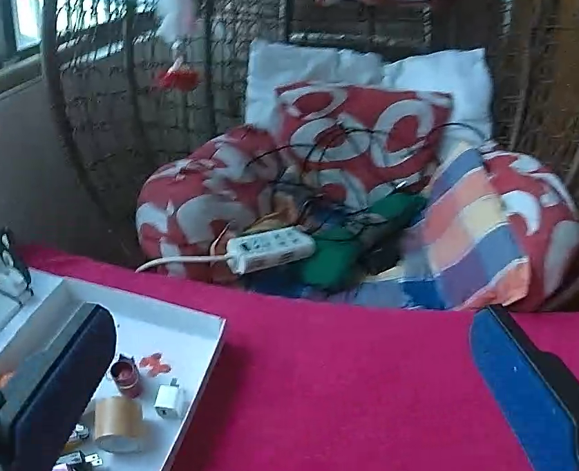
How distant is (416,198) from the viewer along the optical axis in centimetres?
78.7

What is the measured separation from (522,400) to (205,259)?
1.793 ft

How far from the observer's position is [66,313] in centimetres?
54.4

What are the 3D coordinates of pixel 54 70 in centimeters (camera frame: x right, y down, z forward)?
(-35.7, -23.7, 53.6)

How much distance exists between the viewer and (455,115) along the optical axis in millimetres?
839

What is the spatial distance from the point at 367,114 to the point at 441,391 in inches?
23.81

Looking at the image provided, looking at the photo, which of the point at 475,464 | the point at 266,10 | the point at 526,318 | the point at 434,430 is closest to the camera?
the point at 475,464

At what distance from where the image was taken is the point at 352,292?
2.102ft

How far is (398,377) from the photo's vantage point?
46.8cm

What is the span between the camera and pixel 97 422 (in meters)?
0.37

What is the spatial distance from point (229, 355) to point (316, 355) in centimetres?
10.5

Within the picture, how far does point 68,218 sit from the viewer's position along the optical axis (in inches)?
32.75

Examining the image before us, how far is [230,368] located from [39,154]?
22.40 inches

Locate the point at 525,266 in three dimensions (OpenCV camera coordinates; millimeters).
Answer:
(298, 47, 483)

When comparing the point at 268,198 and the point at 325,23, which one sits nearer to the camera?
the point at 268,198

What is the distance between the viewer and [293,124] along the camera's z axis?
87.6 cm

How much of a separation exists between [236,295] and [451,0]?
2.597 ft

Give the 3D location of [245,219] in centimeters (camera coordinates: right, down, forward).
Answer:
(-7.1, -2.5, 69.3)

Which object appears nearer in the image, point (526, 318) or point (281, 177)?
point (526, 318)

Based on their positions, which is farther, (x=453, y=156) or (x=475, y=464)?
(x=453, y=156)

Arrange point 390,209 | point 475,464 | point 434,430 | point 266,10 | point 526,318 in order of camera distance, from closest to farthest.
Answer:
point 475,464
point 434,430
point 526,318
point 390,209
point 266,10

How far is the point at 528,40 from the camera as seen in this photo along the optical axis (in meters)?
0.73

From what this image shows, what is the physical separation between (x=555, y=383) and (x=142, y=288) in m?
0.58
